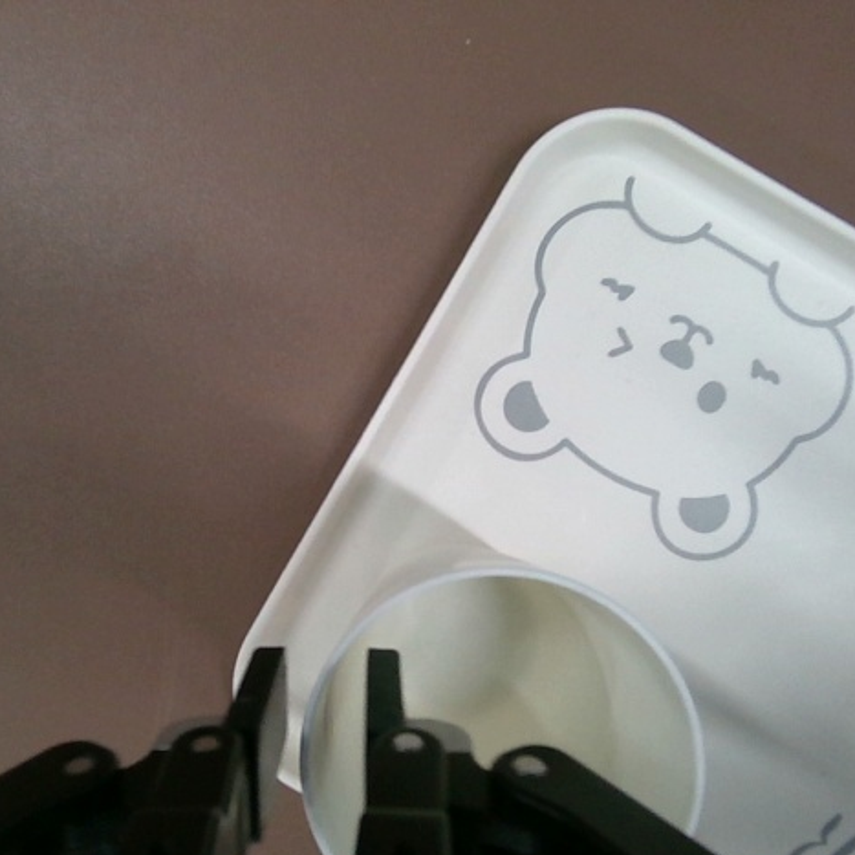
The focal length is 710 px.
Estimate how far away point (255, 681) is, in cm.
14.5
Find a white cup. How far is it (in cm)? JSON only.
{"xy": [519, 658], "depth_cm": 21.1}
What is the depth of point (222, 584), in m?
0.220
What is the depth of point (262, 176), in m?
0.215
